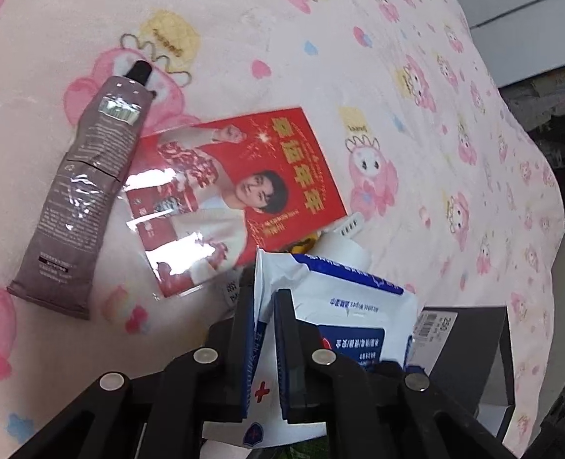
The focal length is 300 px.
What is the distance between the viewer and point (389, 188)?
0.272 meters

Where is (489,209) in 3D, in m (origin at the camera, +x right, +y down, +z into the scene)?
(0.404, -0.036, 0.491)

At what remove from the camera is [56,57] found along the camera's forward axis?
0.361ft

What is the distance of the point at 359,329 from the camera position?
0.157 metres

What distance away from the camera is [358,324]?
15.7cm

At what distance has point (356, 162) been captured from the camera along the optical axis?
0.247m

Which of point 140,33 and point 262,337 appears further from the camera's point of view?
point 140,33

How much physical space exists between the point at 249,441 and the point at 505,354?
1.101 ft

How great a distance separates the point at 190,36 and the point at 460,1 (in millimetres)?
1804

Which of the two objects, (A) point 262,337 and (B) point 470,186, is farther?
(B) point 470,186

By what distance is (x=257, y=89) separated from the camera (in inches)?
7.61

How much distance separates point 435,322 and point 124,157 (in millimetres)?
318

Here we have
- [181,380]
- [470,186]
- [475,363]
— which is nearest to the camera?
[181,380]

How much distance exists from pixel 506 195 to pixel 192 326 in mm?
806

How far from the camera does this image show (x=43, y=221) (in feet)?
0.361

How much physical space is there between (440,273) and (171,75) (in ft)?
1.111

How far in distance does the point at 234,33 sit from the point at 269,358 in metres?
0.208

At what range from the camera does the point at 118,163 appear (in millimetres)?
130

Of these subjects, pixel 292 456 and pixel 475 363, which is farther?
pixel 475 363

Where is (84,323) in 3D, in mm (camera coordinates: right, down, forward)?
(-97, 48, 121)

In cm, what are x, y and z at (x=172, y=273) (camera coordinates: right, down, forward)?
(-5.8, 2.3, 15.1)

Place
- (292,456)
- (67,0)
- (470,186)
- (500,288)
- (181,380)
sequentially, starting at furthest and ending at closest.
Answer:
(500,288)
(470,186)
(292,456)
(67,0)
(181,380)

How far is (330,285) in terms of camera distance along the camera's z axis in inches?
5.79
